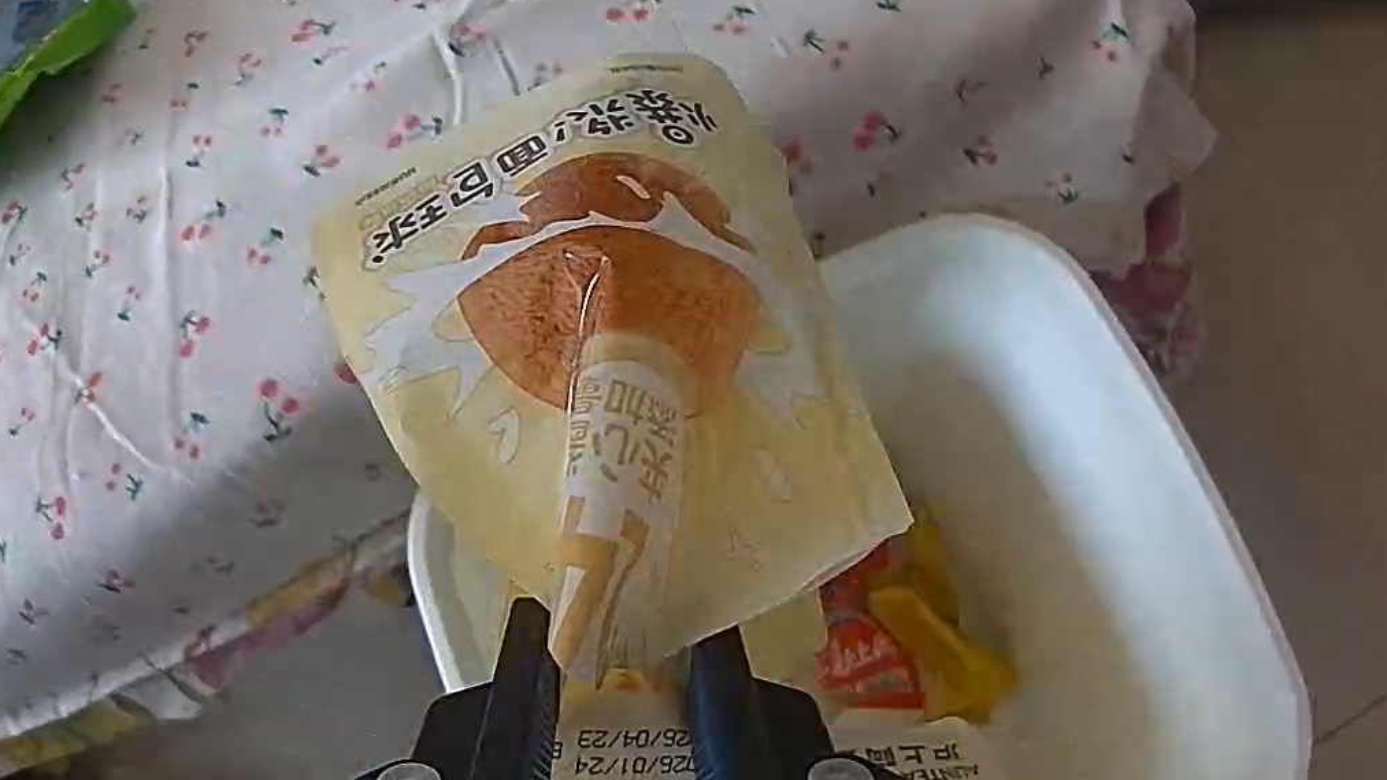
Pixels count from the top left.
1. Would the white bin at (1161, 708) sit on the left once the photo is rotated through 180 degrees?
Yes
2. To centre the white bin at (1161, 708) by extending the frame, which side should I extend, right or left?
Right
